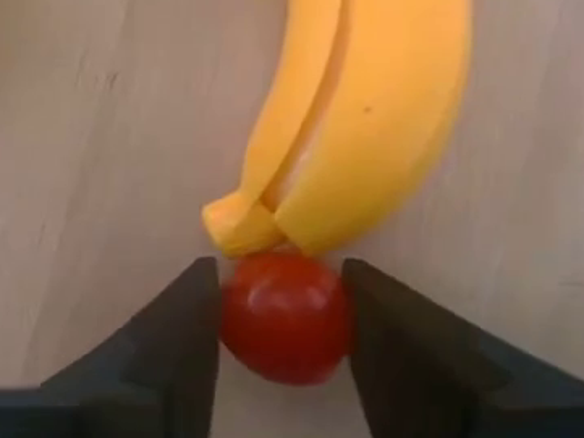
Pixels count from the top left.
Distance of pixel (285, 8) from the lens? Roughly is fine. Spell it out.
One hundred eighteen millimetres
Does pixel (177, 26) lie beyond 74 millimetres of the camera? True or false?
True
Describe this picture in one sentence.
A shiny red, round object that looks like a small tomato sits between two dark gripper fingers, next to a yellow banana-like object on a light wooden surface.
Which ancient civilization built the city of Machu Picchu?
The Inca built Machu Picchu in the 15th century.
In this picture, how far from the camera is pixel (188, 214)? Roughly is fine. Spell it out.
One hundred sixteen millimetres
Estimate depth: the small red tomato @ (282, 315). Roughly is fine. Spell it out.
Ninety-five millimetres
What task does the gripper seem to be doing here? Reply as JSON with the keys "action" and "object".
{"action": "grasping or releasing", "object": "red round item, possibly a tomato"}
